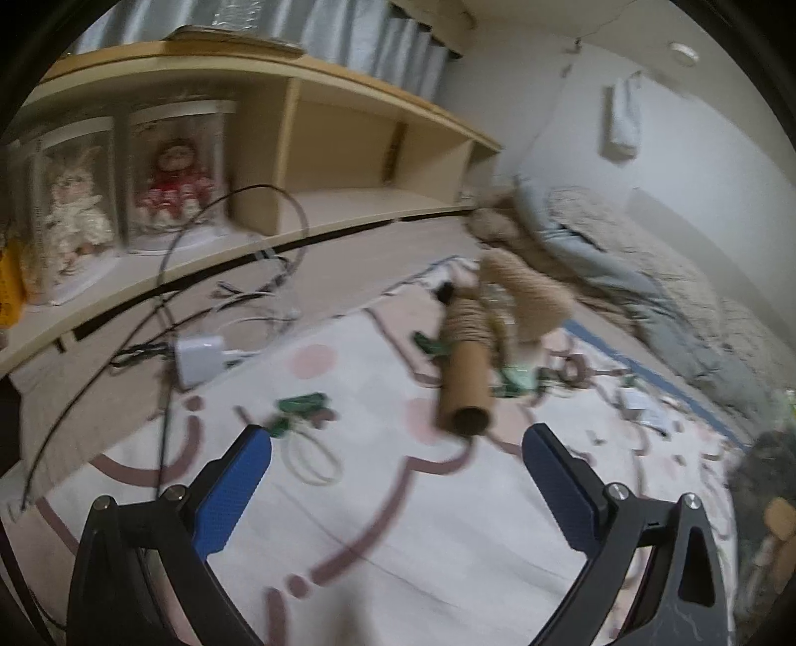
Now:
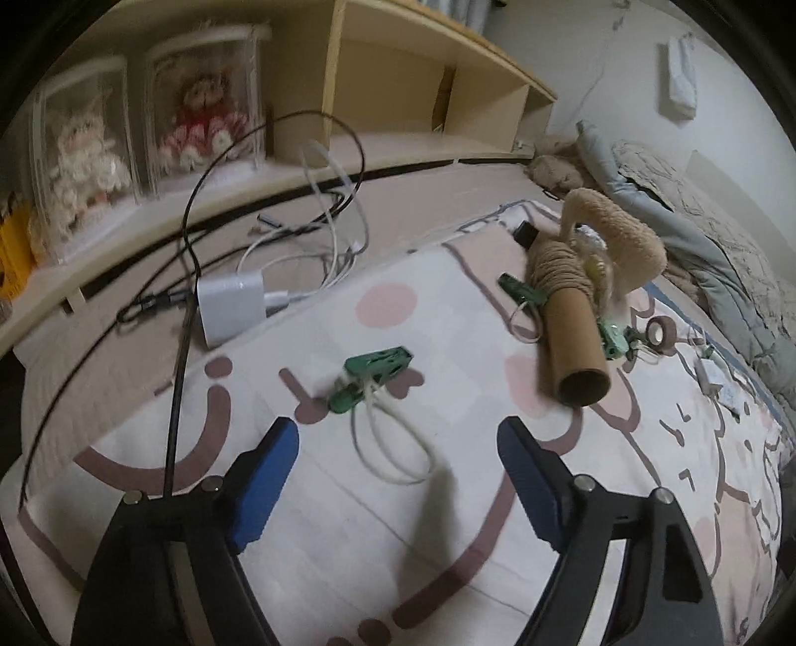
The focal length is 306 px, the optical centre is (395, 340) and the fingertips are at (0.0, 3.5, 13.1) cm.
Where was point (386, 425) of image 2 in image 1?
[307, 446]
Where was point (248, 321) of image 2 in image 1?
[212, 372]
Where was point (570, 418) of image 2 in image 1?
[462, 445]
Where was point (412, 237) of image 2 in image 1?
[343, 300]
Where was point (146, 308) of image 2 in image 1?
[133, 356]
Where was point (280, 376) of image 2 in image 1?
[235, 411]
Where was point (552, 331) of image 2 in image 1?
[448, 377]
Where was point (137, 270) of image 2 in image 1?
[121, 320]
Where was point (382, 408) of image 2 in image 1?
[304, 435]
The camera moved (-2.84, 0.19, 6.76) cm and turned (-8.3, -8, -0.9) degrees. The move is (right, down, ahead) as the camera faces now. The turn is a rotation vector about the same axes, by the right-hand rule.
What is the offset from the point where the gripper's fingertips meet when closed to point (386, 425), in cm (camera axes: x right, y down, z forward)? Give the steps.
Match in image 1: (307, 446)
Lens distortion: too large to triangulate
Depth by eye ~ 14.3 cm
Right of the camera = (x - centre x) * depth / focal length = (386 - 395) * 14.3 / 306 = -0.4 cm
Down from the camera = (y - centre y) * depth / focal length = (425 - 340) * 14.3 / 306 = 4.0 cm
From the fingertips = (right, down, depth) - fingertips = (-0.4, 4.0, 14.3) - (0.0, 3.5, 13.1) = (-0.4, 0.5, 1.2) cm
Between the fingers? maybe
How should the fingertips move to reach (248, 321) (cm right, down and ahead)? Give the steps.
Match in image 1: (212, 372)
Lens distortion: too large to triangulate
Depth by eye ~ 16.5 cm
Right of the camera ~ -8.6 cm
Down from the camera ~ -1.1 cm
From the fingertips = (right, down, depth) - fingertips = (-8.6, -1.1, 16.5) - (0.0, 3.5, 13.1) = (-8.6, -4.6, 3.4) cm
Between the fingers? no
